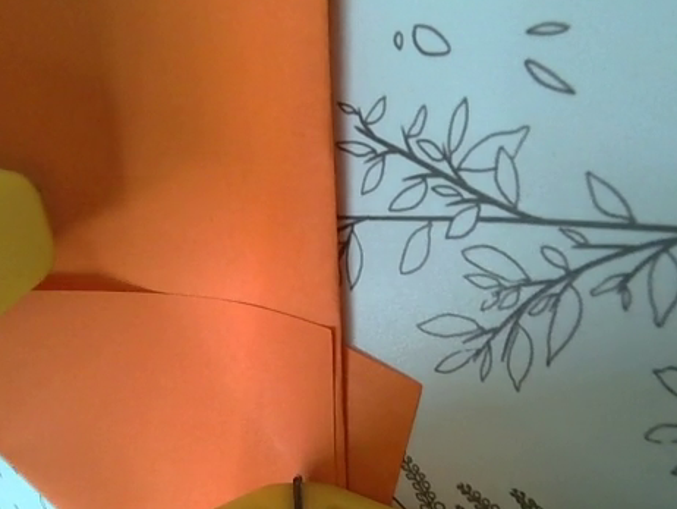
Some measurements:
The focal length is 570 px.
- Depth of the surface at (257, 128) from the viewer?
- Looks like 8.0 centimeters.
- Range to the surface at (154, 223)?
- The surface at (154, 223) sits about 9.2 centimeters away.
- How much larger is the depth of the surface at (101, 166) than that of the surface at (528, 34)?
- The surface at (101, 166) is farther by 3.3 centimeters.
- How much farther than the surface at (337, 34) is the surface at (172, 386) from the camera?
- It's 2.7 centimeters deeper.
